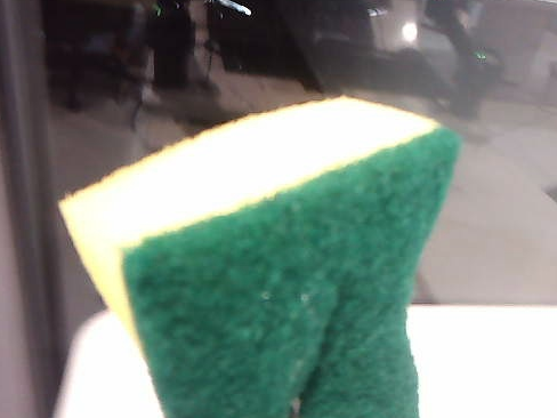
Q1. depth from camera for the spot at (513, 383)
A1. 505 mm

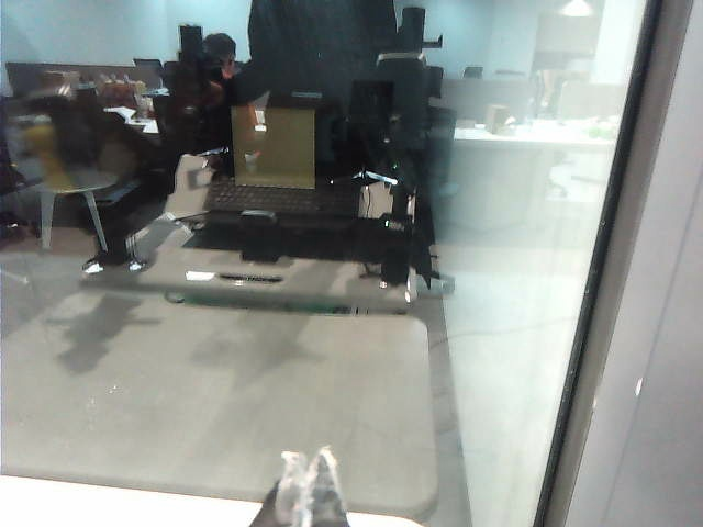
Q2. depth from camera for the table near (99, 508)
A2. 544 mm

